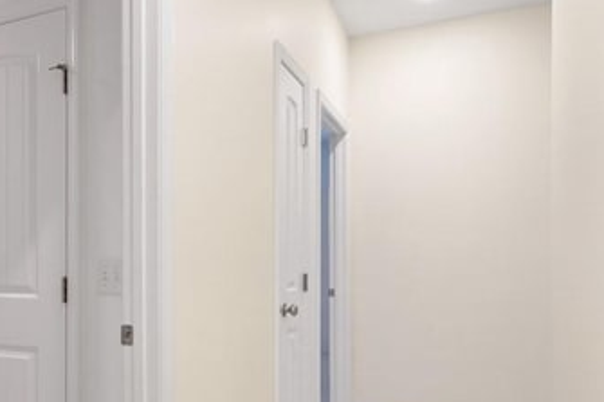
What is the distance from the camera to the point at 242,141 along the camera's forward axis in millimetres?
2190

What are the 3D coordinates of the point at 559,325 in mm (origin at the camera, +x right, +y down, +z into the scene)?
(1029, 520, 2569)

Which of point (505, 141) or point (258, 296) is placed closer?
point (258, 296)

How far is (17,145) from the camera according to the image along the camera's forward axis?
6.50 feet

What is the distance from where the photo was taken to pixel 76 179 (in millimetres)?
1863

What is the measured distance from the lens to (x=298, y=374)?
2.87 meters

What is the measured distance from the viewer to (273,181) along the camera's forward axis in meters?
2.53

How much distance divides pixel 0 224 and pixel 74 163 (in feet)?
1.36

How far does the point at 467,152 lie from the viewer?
13.4 ft

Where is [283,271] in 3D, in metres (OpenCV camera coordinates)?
(-0.09, 0.32, 2.64)

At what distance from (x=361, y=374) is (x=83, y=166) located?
9.40 feet

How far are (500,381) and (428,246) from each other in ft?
3.16

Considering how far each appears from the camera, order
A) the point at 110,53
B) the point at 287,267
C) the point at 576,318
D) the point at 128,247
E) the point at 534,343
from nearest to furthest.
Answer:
1. the point at 128,247
2. the point at 110,53
3. the point at 576,318
4. the point at 287,267
5. the point at 534,343

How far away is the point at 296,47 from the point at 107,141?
4.55 feet

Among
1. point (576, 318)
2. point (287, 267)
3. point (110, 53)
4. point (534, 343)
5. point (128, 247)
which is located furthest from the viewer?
point (534, 343)

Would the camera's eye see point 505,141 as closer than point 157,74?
No

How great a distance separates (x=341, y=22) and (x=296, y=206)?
1740 millimetres

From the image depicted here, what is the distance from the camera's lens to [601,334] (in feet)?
6.32

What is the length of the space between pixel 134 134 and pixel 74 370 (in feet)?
2.80

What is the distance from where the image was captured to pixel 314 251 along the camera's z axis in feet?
10.4

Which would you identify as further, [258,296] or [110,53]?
[258,296]

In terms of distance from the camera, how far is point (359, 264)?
4251mm

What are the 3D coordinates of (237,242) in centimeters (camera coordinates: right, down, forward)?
(-24, 15, 209)
